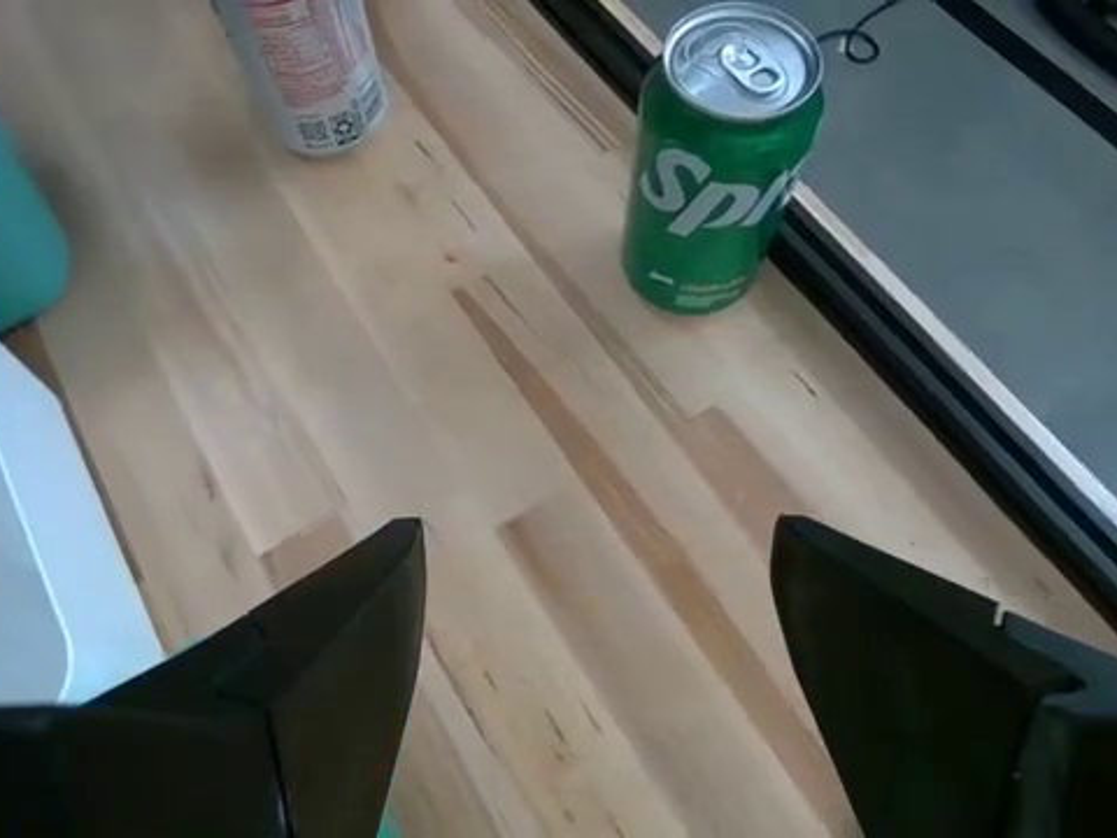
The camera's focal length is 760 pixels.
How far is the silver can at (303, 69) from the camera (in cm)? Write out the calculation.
True size: about 5.9 cm
Edges: (251, 84), (372, 50)
Size in pixels = sqrt((372 - 251)^2 + (84 - 50)^2) = 126 px
Depth = focal length * true size / size in pixels = 760 * 5.9 / 126 = 35.6 cm
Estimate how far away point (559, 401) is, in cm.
34.3
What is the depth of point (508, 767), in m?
0.284
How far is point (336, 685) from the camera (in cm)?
7.1
